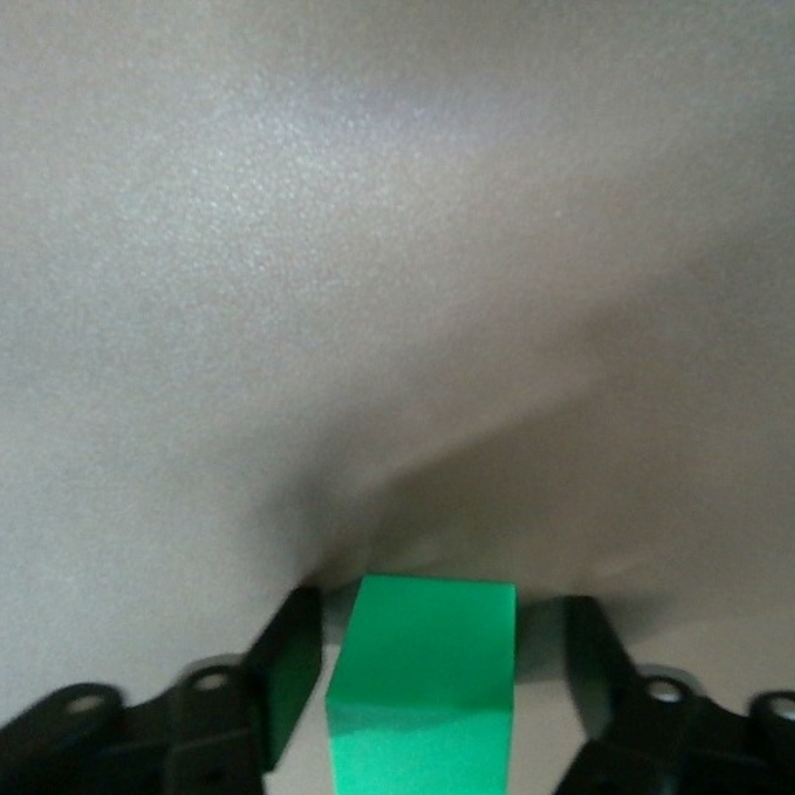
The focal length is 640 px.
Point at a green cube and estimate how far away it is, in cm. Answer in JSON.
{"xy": [426, 679], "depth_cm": 12.5}
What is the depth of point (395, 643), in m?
0.132
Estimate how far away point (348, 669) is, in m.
0.126
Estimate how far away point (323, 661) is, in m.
0.157
